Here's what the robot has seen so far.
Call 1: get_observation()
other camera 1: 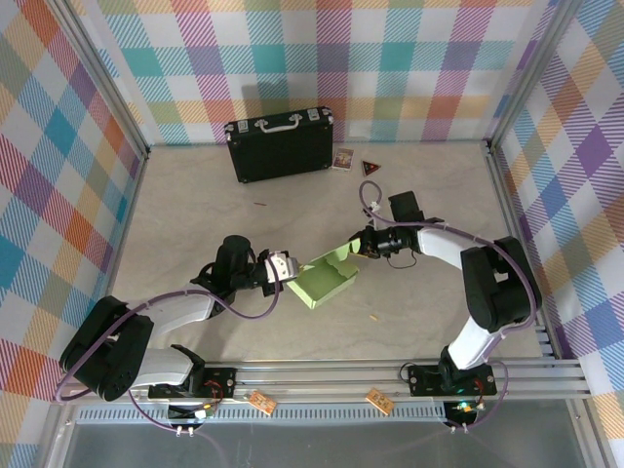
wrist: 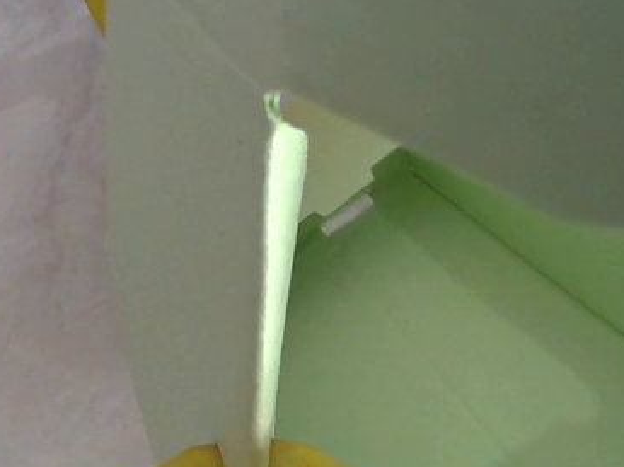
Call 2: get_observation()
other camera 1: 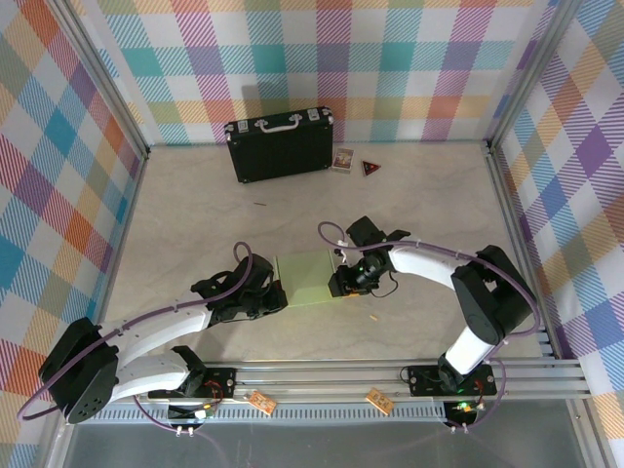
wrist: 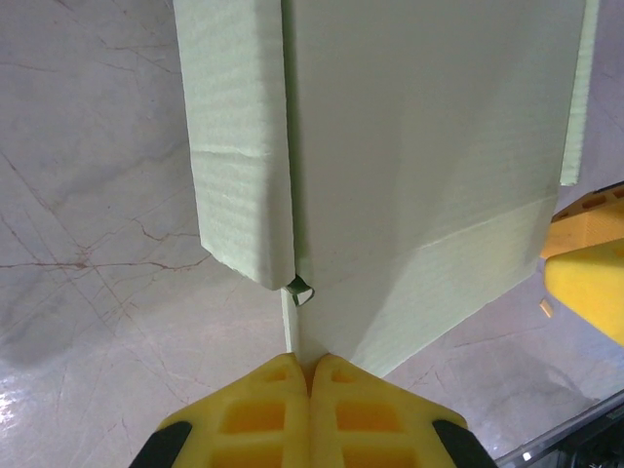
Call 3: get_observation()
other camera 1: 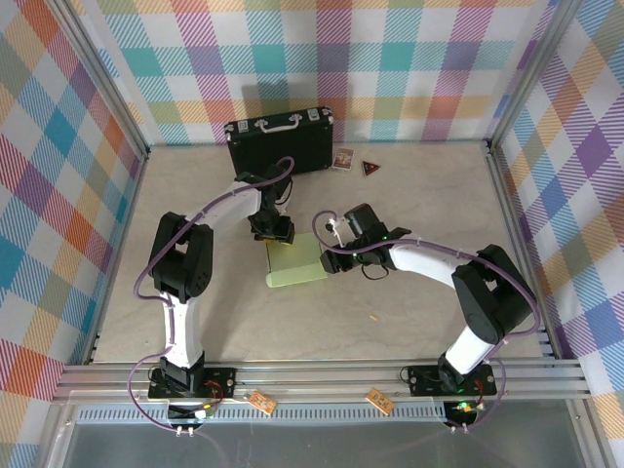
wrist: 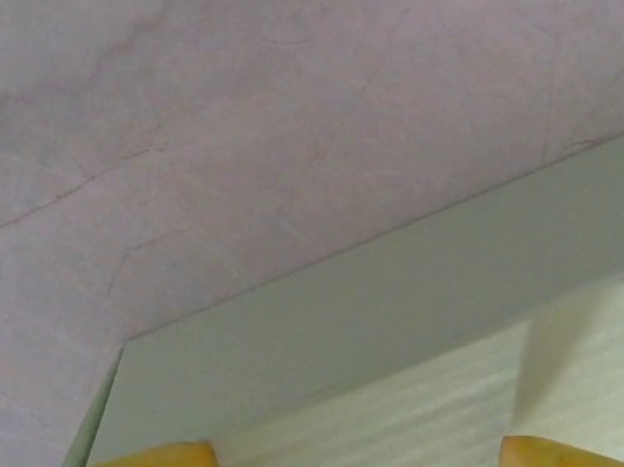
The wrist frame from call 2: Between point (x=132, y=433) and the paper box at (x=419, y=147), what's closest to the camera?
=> paper box at (x=419, y=147)
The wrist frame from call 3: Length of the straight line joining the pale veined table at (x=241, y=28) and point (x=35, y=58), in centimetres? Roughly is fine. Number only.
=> 3
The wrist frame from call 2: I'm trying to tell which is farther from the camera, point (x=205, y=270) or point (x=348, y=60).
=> point (x=205, y=270)
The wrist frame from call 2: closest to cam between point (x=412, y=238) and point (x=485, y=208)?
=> point (x=412, y=238)
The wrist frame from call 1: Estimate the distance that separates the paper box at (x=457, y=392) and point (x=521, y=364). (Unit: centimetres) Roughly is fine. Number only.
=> 2
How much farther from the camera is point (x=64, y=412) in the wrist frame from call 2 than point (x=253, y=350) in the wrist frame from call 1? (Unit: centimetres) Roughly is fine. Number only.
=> 3
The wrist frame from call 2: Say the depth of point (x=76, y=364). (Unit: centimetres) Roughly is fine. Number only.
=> 11
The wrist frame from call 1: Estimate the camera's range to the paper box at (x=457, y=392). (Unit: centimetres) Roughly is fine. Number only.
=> 19
